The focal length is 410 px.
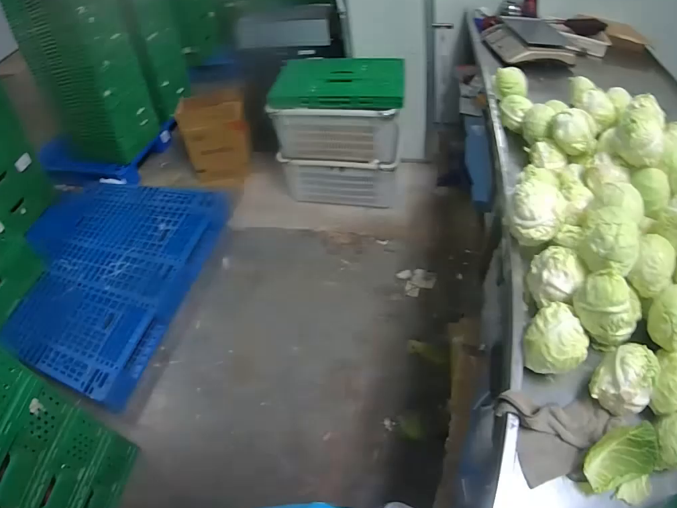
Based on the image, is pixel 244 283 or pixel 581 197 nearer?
pixel 581 197

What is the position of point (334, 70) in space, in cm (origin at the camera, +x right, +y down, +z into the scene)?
(0.3, -88.0, 186.5)

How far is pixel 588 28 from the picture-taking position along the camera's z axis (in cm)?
158.3

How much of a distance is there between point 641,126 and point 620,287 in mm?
366

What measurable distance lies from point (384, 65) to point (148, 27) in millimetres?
1601

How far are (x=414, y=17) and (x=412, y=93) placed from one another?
38.3cm

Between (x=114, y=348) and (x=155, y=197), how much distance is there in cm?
97.9

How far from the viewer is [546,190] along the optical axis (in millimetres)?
734

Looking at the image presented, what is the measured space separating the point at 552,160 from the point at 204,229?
162.5cm

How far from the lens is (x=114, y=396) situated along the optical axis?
1.388 meters

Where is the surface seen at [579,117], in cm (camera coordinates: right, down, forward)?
(60.4, -30.9, 84.4)

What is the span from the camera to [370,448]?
1331 millimetres

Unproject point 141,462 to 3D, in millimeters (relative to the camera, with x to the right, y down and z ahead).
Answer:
(-697, 807, 1280)

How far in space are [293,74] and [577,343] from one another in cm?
168.8

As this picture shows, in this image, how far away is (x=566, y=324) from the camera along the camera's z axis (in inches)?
23.83

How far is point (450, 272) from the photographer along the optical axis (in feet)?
6.038

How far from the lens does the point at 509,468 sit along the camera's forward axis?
0.536 m

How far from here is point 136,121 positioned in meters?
2.324

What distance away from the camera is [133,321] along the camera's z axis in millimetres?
1615
